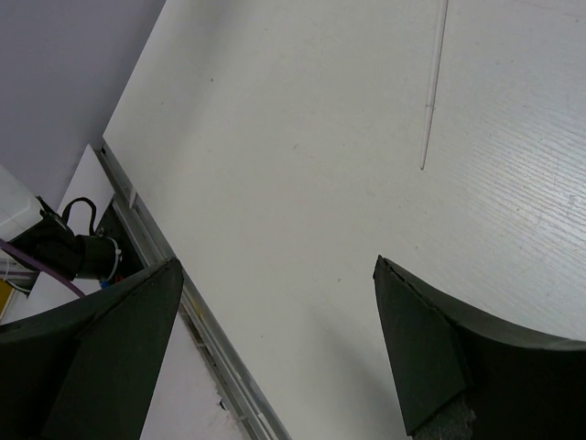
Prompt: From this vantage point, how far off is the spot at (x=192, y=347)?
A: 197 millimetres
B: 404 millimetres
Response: B

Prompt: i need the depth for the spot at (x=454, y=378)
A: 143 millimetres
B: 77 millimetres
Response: B

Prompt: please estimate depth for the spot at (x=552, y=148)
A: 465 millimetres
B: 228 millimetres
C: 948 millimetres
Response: B

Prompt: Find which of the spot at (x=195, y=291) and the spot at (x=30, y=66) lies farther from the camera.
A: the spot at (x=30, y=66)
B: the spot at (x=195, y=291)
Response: A

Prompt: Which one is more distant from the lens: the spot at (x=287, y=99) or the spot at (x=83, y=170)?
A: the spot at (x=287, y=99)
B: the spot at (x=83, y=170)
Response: B

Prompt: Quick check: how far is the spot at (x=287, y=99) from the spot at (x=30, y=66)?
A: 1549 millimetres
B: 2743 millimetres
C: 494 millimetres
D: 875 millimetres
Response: C

